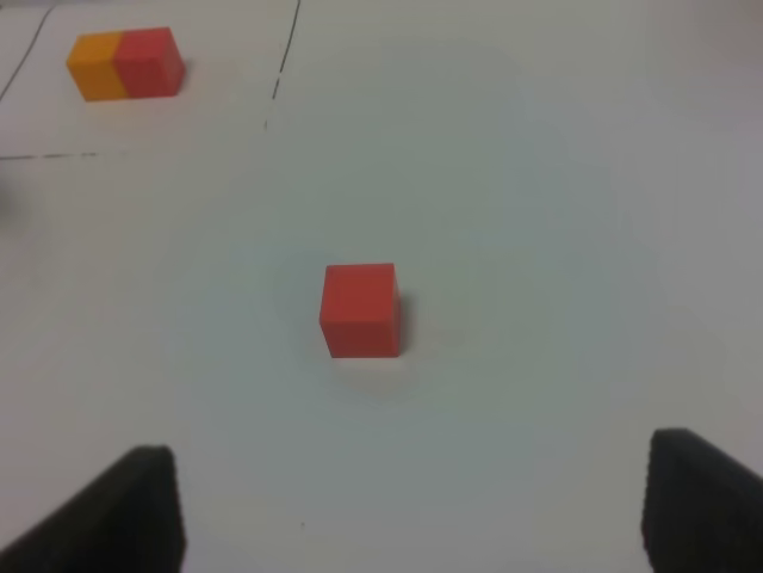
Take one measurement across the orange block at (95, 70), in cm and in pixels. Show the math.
Physical size ≈ 5.4 cm
Edge pixels: (93, 33), (98, 99)
Apparent size = sqrt((98 - 93)^2 + (99 - 33)^2) = 66 px
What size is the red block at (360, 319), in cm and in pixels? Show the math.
Physical size ≈ 5.4 cm
Edge pixels: (360, 265), (360, 357)
Apparent size = 357 - 265 = 92 px
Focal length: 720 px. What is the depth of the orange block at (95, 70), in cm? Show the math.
Distance from the camera = focal length * physical size / apparent size = 720 * 5.4 / 66 = 58.9 cm
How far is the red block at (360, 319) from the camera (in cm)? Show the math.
Distance from the camera = focal length * physical size / apparent size = 720 * 5.4 / 92 = 42.3 cm
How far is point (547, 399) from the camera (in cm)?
39.1
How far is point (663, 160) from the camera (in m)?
0.495
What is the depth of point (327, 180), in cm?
52.4
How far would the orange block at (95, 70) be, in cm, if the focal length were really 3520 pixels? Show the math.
Distance from the camera = focal length * physical size / apparent size = 3520 * 5.4 / 66 = 288.0 cm
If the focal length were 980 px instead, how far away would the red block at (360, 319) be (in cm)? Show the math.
Distance from the camera = focal length * physical size / apparent size = 980 * 5.4 / 92 = 57.5 cm
